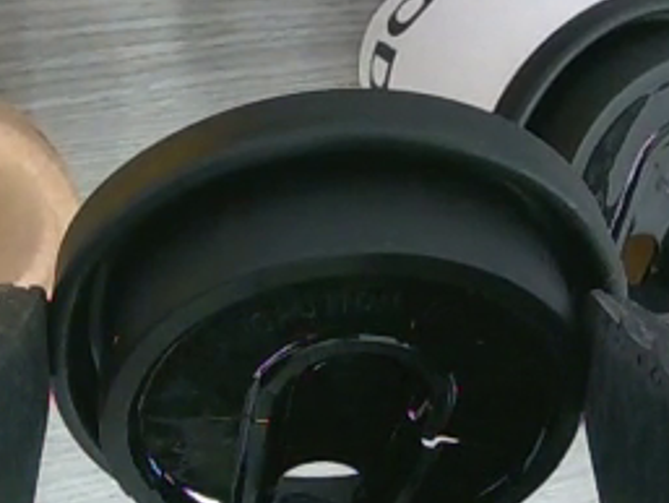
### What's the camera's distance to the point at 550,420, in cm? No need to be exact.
Somewhere near 15 centimeters.

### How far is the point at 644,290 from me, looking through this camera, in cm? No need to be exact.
Around 26 centimeters.

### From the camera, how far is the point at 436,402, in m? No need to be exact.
0.15 meters or so.

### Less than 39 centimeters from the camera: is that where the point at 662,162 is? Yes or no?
Yes.

